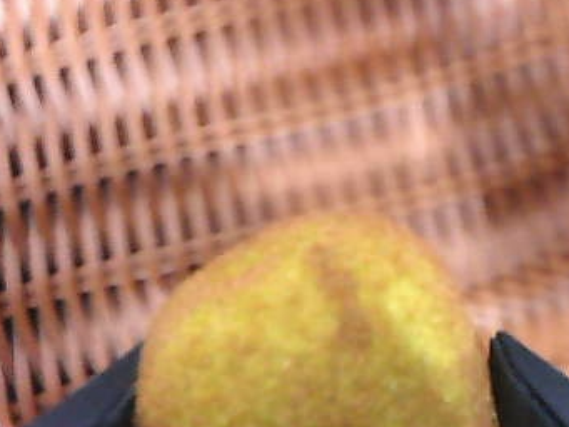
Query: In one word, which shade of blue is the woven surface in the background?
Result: Brown
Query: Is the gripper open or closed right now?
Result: Open, with its fingers apart
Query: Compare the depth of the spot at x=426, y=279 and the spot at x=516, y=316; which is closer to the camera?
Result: The spot at x=426, y=279
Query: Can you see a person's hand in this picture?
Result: No, there is no person's hand in view.
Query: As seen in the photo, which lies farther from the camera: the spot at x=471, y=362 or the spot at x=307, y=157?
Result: The spot at x=307, y=157
